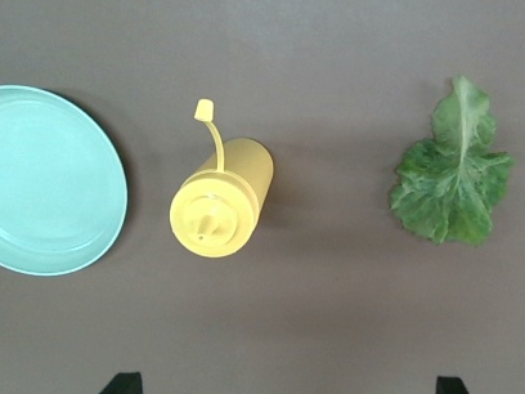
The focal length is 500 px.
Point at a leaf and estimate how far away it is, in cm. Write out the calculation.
Location: (448, 191)
Opposite edges: (423, 236), (490, 114)
Apparent span = sqrt((490 - 423)^2 + (236 - 114)^2) = 139 px
True span ≈ 14.1 cm
Distance from the camera = focal length * true span / apparent span = 500 * 14.1 / 139 = 50.7 cm
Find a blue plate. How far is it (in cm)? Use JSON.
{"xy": [28, 178], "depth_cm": 51.7}
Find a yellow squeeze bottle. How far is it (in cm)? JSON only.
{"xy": [216, 205], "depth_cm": 35.3}
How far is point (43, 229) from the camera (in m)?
0.533
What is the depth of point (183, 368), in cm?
59.0
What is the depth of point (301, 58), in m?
0.484
